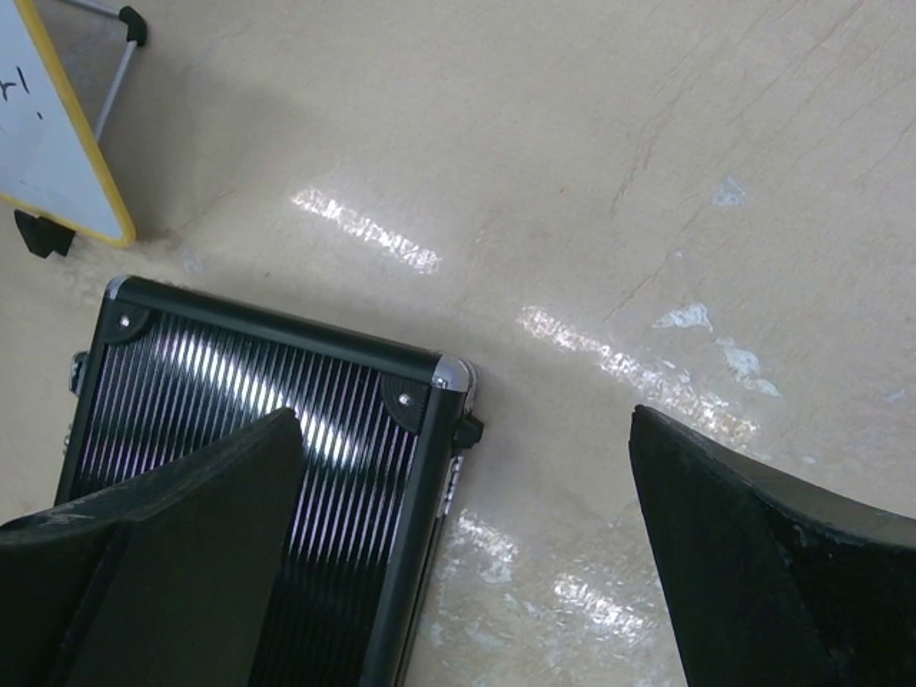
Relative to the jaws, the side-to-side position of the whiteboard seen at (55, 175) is 0.235 meters to the left.
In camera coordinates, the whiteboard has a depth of 0.316 meters.
